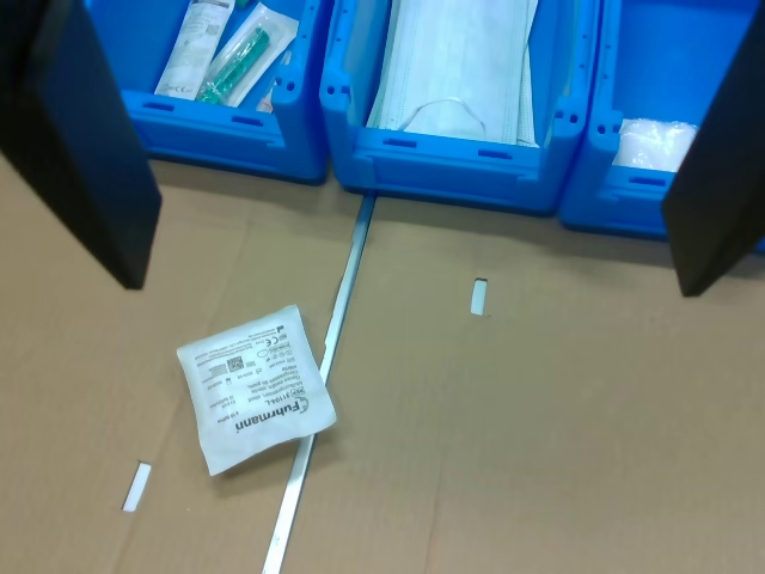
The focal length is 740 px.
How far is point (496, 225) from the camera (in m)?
0.502
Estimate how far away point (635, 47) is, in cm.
55.7
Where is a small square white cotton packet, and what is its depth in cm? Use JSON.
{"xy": [256, 389], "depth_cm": 40.9}
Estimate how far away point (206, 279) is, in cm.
48.1
